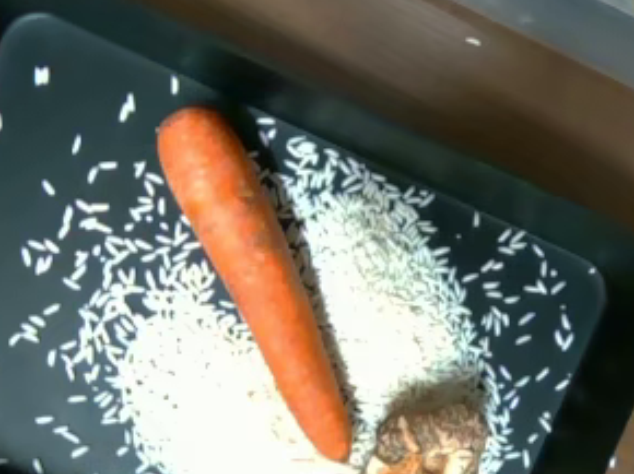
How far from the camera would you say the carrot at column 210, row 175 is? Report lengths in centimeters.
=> Close to 23.9 cm.
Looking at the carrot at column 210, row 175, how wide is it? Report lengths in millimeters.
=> Best guess: 23 mm.
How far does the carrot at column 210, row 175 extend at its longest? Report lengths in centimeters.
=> Probably 13.3 cm.
